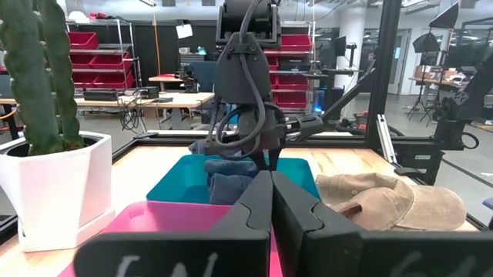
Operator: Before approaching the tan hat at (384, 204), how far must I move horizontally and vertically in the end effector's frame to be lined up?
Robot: Right 16.9cm, then down 13.7cm.
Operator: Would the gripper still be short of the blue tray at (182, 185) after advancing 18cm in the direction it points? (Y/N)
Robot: Y.
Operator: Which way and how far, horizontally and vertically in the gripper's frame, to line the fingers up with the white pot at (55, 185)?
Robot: Left 26.9cm, then down 11.3cm.
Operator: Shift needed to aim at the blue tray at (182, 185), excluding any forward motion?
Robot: Left 14.0cm, then down 19.2cm.
